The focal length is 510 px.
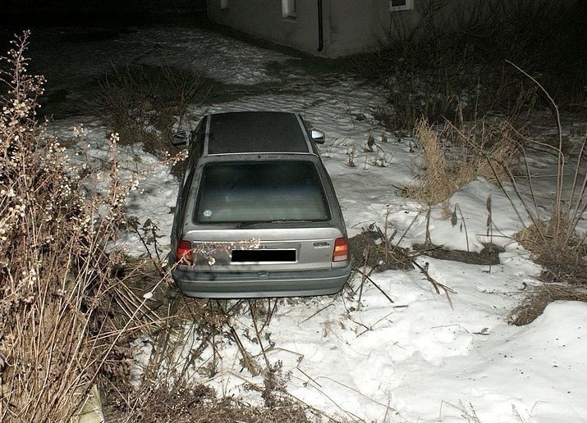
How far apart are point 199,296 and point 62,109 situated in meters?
7.42

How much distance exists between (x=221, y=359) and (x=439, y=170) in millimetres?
4000

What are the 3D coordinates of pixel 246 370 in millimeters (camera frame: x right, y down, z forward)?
(-364, 1237, 3986)

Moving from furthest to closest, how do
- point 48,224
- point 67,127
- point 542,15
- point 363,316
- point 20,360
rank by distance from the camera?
1. point 542,15
2. point 67,127
3. point 363,316
4. point 48,224
5. point 20,360

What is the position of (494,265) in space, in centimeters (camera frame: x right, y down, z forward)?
(211, 57, 538)

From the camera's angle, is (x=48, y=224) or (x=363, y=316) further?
(x=363, y=316)

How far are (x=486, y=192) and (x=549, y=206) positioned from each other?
2.61 feet

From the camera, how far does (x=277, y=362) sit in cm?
403

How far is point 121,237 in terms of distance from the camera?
18.6 ft

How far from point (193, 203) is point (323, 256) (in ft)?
3.75

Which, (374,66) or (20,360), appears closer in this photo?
(20,360)

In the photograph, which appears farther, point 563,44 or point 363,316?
point 563,44

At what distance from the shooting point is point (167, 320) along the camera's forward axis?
4227mm

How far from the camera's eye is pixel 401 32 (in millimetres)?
13523

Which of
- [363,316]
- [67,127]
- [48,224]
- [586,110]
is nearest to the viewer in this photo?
[48,224]

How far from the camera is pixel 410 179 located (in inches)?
291

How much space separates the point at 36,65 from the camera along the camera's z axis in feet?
44.2

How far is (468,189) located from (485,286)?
232 centimetres

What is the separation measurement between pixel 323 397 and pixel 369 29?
1173 centimetres

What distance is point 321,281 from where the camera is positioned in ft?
13.8

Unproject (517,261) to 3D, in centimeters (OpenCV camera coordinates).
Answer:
(237, 53, 542)

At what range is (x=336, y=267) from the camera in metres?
4.21

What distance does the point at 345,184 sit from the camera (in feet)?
23.8
